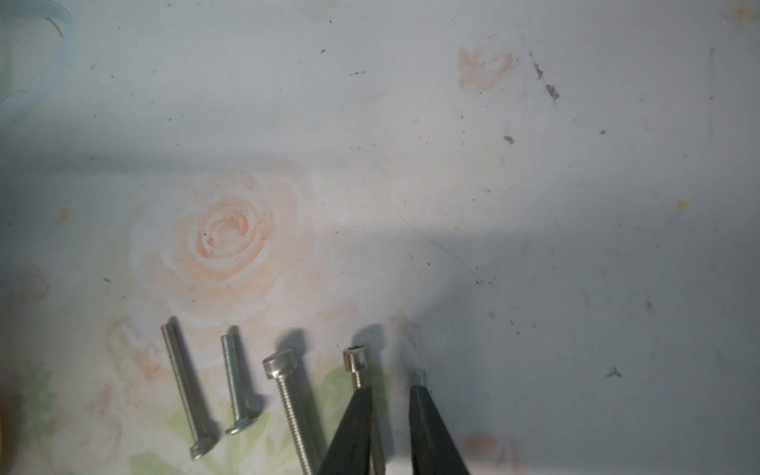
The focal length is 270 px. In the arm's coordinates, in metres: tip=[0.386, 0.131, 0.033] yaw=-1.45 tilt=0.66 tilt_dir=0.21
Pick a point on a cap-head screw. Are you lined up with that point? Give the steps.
Cap-head screw: pixel (356, 366)
Going straight down, the gripper lands at: (388, 381)
Error right in the picture ≈ -0.013 m
Error up in the picture ≈ 0.007 m
Picture right, in the arm's axes = (cos(yaw), sin(yaw)) = (cos(-1.45), sin(-1.45)) = (0.121, -0.993)
Picture up, in the arm's axes = (-sin(yaw), cos(yaw)) = (0.993, 0.121)
Move = error right × picture right + error up × picture up = -0.013 × (0.121, -0.993) + 0.007 × (0.993, 0.121) = (0.005, 0.014) m
New position = tip + move = (0.386, 0.131) + (0.005, 0.014) = (0.391, 0.145) m
Length of the move = √(0.005² + 0.014²) = 0.015 m
Lined up (within 0.02 m)? 0.015 < 0.02, so yes
